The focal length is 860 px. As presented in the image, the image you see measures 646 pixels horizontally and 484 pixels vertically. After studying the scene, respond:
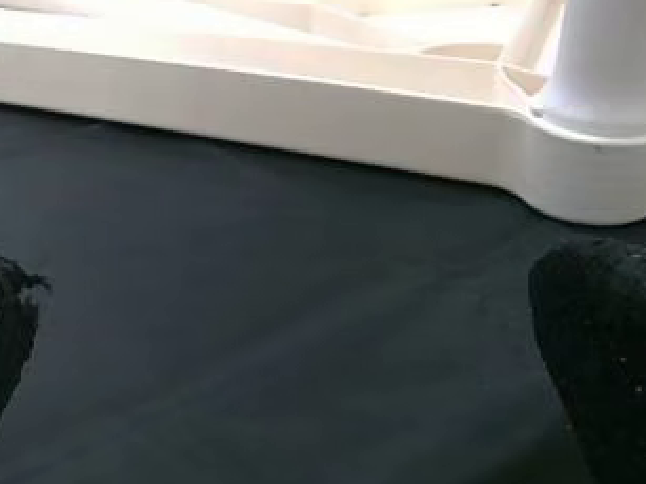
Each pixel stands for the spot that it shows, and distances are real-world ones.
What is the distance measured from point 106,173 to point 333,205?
0.10m

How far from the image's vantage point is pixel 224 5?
0.49 metres

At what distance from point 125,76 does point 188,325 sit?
16.4 centimetres

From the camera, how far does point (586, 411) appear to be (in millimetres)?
95

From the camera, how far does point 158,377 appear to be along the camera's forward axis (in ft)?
0.80

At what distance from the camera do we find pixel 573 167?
0.33 metres

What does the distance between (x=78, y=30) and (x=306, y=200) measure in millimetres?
167

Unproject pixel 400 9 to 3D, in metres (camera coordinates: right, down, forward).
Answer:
(0.048, -0.146, 0.544)

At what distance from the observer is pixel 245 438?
0.740 ft

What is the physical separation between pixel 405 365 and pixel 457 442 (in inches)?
1.28

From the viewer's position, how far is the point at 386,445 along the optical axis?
0.23 meters

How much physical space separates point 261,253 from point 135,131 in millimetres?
123

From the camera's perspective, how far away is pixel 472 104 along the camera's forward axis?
0.34 m

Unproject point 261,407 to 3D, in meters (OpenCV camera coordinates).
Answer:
(-0.017, 0.045, 0.237)

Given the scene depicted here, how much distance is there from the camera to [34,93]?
1.339ft

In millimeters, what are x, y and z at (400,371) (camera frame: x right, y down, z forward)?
(22, 37, 253)

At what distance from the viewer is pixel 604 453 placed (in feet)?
0.30

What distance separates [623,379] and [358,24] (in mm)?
395

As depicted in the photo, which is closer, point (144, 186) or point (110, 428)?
point (110, 428)

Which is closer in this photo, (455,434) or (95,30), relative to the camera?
(455,434)

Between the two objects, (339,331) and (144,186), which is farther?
(144,186)
